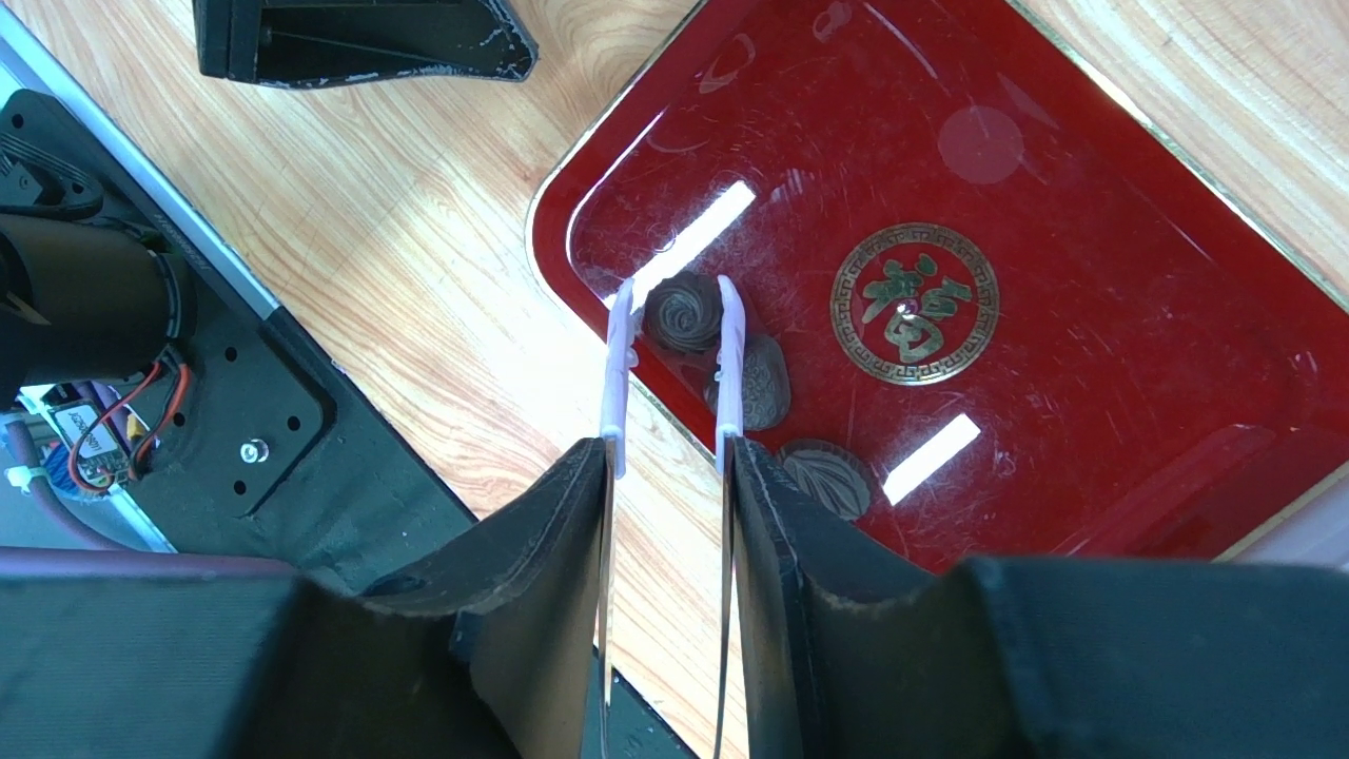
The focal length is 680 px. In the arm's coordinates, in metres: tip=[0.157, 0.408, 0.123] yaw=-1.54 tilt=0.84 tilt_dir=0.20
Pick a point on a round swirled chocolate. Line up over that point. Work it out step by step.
Round swirled chocolate: at (681, 317)
Going straight down, the gripper lands at: (718, 409)
Error right in the image ≈ -0.013 m
Error up in the image ≈ 0.033 m
Image right, in the arm's axes = (cos(yaw), sin(yaw)) = (cos(-1.54), sin(-1.54)) = (0.031, -1.000)
Image up, in the arm's axes = (-sin(yaw), cos(yaw)) = (1.000, 0.031)
Move = error right × image right + error up × image up = -0.013 × (0.031, -1.000) + 0.033 × (1.000, 0.031) = (0.033, 0.014) m
Target = tip + move = (0.157, 0.408) + (0.033, 0.014) = (0.190, 0.422) m
Distance to move = √(0.033² + 0.014²) = 0.036 m
Lined up to begin with (within 0.02 m)? 0.036 ≥ 0.02, so no
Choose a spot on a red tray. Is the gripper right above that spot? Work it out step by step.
Red tray: at (1066, 351)
Going straight down, the gripper lands at: (718, 409)
Error right in the image ≈ 0.116 m
Error up in the image ≈ 0.020 m
Image right, in the arm's axes = (cos(yaw), sin(yaw)) = (cos(-1.54), sin(-1.54)) = (0.031, -1.000)
Image up, in the arm's axes = (-sin(yaw), cos(yaw)) = (1.000, 0.031)
Move = error right × image right + error up × image up = 0.116 × (0.031, -1.000) + 0.020 × (1.000, 0.031) = (0.024, -0.115) m
Target = tip + move = (0.157, 0.408) + (0.024, -0.115) = (0.181, 0.293) m
Distance to move = √(0.024² + (-0.115)²) = 0.117 m
Lined up (within 0.02 m)? 0.117 ≥ 0.02, so no
